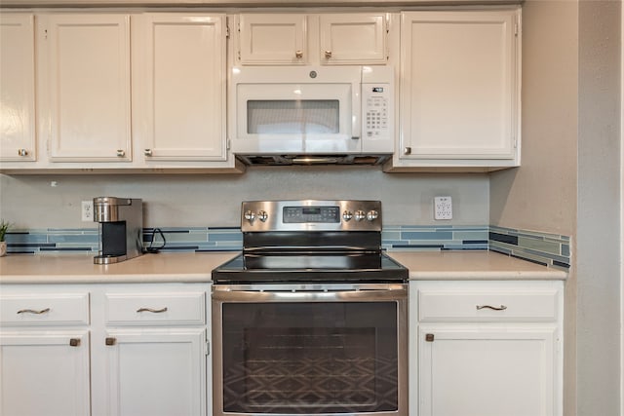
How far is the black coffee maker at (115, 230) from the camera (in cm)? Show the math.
Edge pixels: (118, 197), (118, 262)
Actual span ≈ 29.9 cm
Span in pixels = 262 - 197 = 65 px
Focal length ≈ 380 px
Distance from the camera = focal length * actual span / span in pixels = 380 * 29.9 / 65 = 174.8 cm
